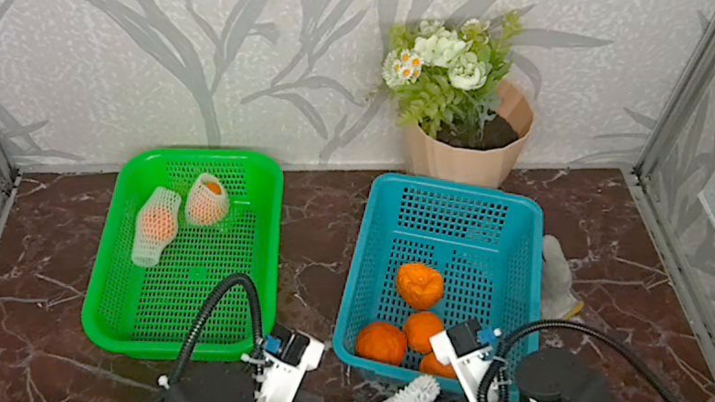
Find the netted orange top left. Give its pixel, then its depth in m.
(158, 216), 1.069 m
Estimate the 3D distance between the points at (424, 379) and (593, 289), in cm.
49.8
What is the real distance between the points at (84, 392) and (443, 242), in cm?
60.1
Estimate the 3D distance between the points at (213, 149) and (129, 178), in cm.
19.2
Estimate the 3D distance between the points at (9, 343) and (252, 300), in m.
0.550
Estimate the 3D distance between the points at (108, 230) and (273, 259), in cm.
25.7
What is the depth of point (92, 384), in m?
0.966
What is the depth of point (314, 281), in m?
1.089
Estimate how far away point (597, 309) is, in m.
1.042
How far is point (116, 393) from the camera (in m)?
0.958
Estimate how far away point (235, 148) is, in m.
1.236
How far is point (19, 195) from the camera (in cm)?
120.3
